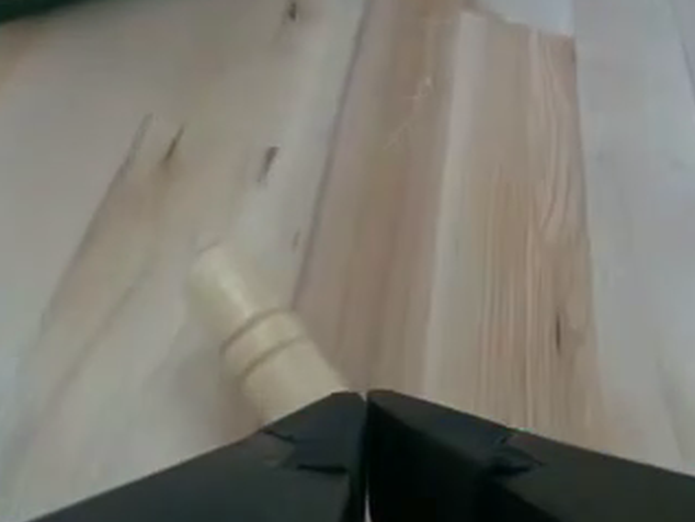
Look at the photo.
Taking the surface at (426, 312) as the reference, how far behind it is the surface at (167, 47) in depth? In centimeters, please. Number only.
4.6

What depth would a depth sensor at the camera report for the surface at (669, 334)? In centimeters, please. Number only.
19.0

How far off is the surface at (676, 264) from whoever took this picture? In centimeters, please. Number only.
20.7

The surface at (687, 152) — depth? In centimeters, please. Number only.
24.2

What's the z-distance of the surface at (198, 371) from the camera? In centimeters, please. Number only.
15.5

Estimate depth: the surface at (58, 308). In centimeters, please. Number only.
15.7

